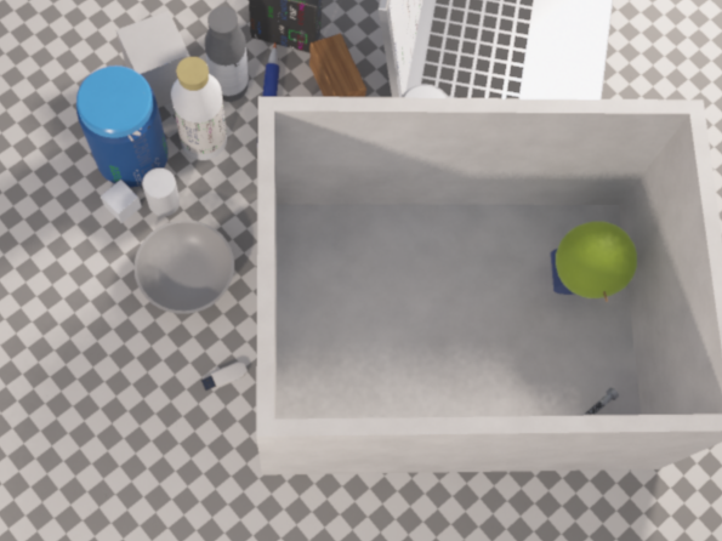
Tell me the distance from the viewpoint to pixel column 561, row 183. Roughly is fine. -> 111 cm
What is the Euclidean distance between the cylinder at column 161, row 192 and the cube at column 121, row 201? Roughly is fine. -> 5 cm
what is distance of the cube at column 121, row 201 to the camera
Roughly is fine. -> 111 cm
